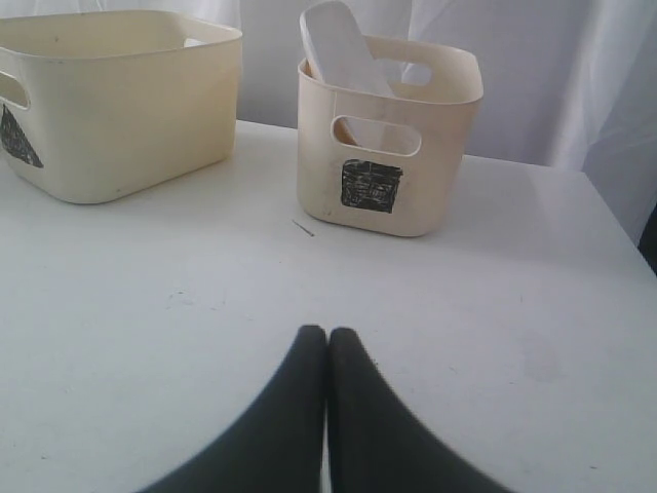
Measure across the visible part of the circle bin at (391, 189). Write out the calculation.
True size ≈ 16.0 cm
Opposite edges: (298, 123), (463, 146)
Size in the image = √((463 − 298)² + (146 − 123)²) = 167 px
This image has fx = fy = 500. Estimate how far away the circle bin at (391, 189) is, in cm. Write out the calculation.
Distance from the camera = focal length × true size ÷ size in the image = 500 × 16.0 ÷ 167 = 47.9 cm
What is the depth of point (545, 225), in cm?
59.4
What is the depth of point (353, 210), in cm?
52.6
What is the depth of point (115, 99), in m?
0.471
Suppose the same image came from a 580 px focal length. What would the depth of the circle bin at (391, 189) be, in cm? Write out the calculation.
Distance from the camera = focal length × true size ÷ size in the image = 580 × 16.0 ÷ 167 = 55.6 cm
